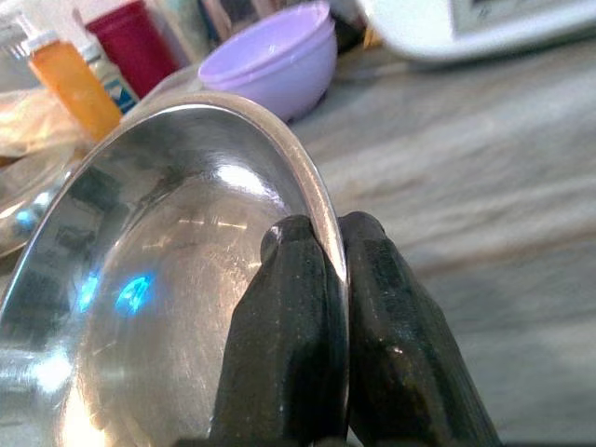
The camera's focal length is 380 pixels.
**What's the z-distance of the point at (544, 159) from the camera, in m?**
Estimated at 0.171 m.

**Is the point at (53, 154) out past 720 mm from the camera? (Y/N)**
N

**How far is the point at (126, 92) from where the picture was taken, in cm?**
55.8 cm, roughly.

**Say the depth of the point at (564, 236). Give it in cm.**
I'd estimate 13.7 cm.

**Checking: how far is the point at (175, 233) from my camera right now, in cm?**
It's about 15.9 cm away.

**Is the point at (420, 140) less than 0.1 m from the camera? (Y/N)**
N

